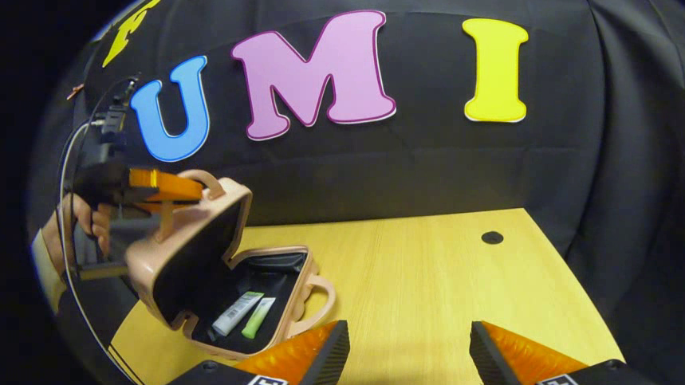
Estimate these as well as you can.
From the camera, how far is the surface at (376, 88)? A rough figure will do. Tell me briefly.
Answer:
Somewhere near 50 centimetres.
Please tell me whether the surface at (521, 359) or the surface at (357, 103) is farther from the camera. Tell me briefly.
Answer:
The surface at (357, 103), by depth.
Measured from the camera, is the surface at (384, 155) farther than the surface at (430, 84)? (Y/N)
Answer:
Y.
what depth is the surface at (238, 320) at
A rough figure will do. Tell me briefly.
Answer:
It's roughly 44 centimetres from the lens.
